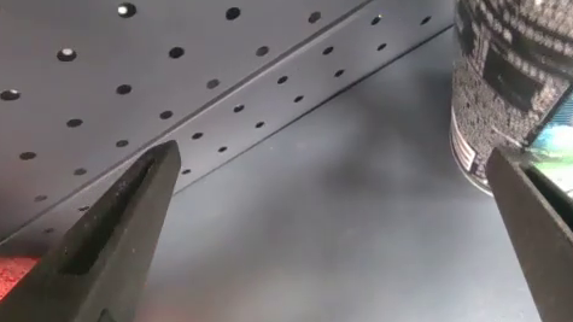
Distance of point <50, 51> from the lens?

About 12.3 cm.

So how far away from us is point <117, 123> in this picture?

About 16.4 cm.

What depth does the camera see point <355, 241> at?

About 19.4 cm.

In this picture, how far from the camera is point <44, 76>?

About 13.0 cm.

